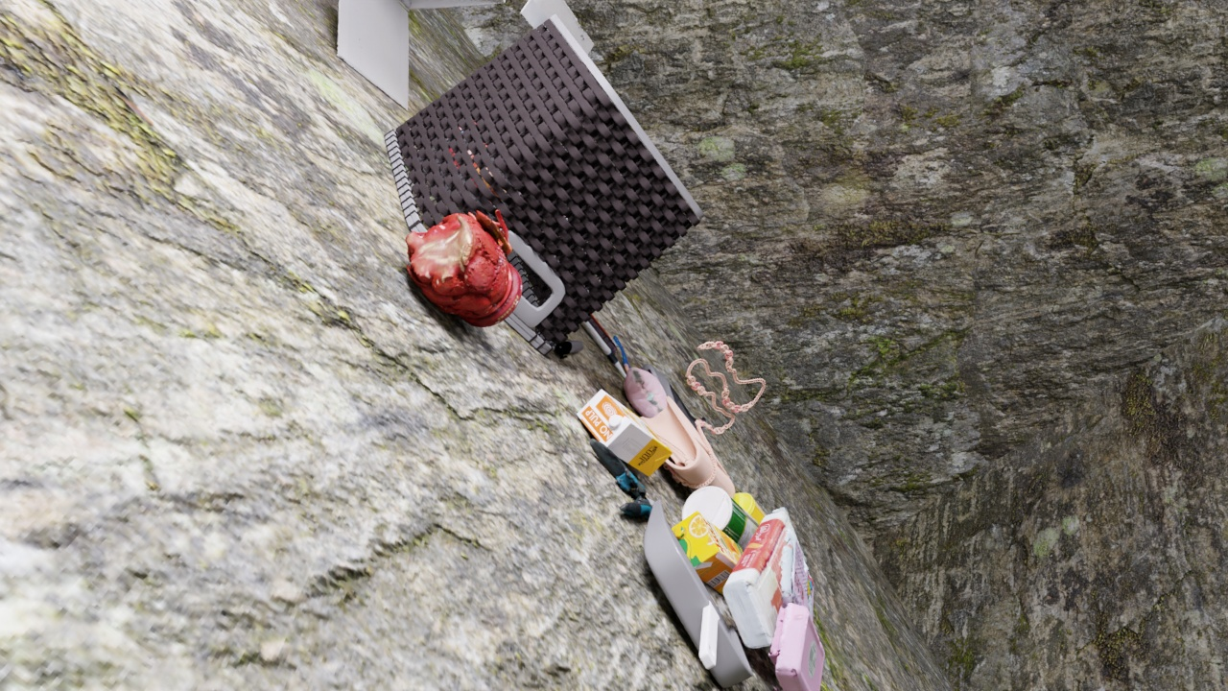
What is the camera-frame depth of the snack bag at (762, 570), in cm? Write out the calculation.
Edge pixels: (785, 508), (750, 648)
Physical span across the view: about 16.5 cm
Span in pixels = sqrt((785 - 750)^2 + (648 - 508)^2) = 144 px
Focal length: about 880 px
Distance = focal length * physical span / span in pixels = 880 * 16.5 / 144 = 100.8 cm
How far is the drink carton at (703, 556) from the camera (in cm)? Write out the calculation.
Edge pixels: (674, 524), (727, 578)
Physical span across the view: about 8.7 cm
Span in pixels = sqrt((727 - 674)^2 + (578 - 524)^2) = 76 px
Distance = focal length * physical span / span in pixels = 880 * 8.7 / 76 = 100.7 cm
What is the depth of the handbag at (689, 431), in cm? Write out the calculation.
Edge pixels: (722, 341), (680, 483)
Physical span across the view: about 20.0 cm
Span in pixels = sqrt((722 - 680)^2 + (483 - 341)^2) = 148 px
Distance = focal length * physical span / span in pixels = 880 * 20.0 / 148 = 118.9 cm
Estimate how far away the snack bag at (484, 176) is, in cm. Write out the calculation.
Edge pixels: (454, 127), (512, 216)
Physical span across the view: about 14.9 cm
Span in pixels = sqrt((512 - 454)^2 + (216 - 127)^2) = 106 px
Distance = focal length * physical span / span in pixels = 880 * 14.9 / 106 = 123.7 cm
